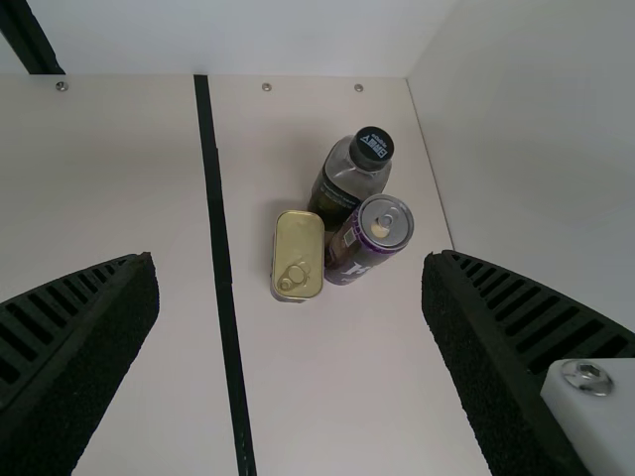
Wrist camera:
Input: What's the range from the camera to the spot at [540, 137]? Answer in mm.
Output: 393 mm
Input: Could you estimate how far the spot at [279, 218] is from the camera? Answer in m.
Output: 0.44 m
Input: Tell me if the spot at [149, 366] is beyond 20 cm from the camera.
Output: yes
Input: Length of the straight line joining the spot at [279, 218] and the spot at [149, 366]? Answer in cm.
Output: 21 cm
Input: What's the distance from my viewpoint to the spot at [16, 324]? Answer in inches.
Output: 3 in
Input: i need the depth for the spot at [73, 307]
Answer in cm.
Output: 8 cm
